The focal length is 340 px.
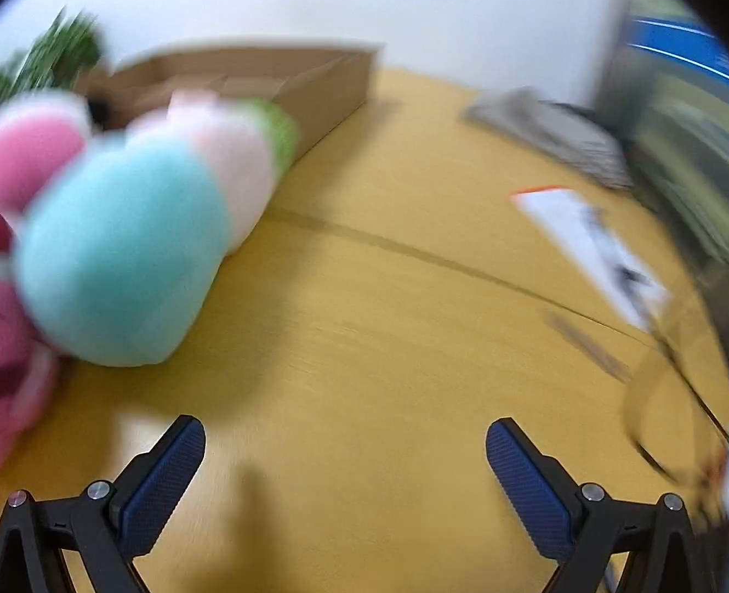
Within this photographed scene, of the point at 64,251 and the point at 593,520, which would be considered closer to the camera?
the point at 593,520

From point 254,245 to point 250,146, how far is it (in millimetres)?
69

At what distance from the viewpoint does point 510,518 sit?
11.9cm

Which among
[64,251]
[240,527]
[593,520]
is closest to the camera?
[593,520]

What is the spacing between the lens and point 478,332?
0.618 ft

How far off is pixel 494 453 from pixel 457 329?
3.69 inches

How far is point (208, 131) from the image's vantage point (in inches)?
5.48

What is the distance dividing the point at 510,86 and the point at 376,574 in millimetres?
1001

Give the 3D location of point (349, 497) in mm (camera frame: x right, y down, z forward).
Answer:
(-5, 82, 121)

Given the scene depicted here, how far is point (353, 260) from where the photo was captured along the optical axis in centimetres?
21.3

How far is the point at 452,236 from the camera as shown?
0.807 feet

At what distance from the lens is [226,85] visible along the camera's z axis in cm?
46.0

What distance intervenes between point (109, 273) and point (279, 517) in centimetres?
11.2

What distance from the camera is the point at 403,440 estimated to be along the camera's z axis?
141mm

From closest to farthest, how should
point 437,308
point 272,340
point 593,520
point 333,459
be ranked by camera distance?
1. point 593,520
2. point 333,459
3. point 272,340
4. point 437,308

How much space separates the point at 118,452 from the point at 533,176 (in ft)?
1.532

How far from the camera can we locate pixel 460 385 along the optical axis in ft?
0.538

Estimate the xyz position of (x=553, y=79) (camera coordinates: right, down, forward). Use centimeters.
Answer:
(51.2, -58.7, 66.3)

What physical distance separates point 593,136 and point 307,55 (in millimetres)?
535

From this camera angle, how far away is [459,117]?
47.8 centimetres

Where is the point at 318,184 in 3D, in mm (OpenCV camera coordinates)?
(-37, -93, 267)

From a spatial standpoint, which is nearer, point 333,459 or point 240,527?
point 240,527
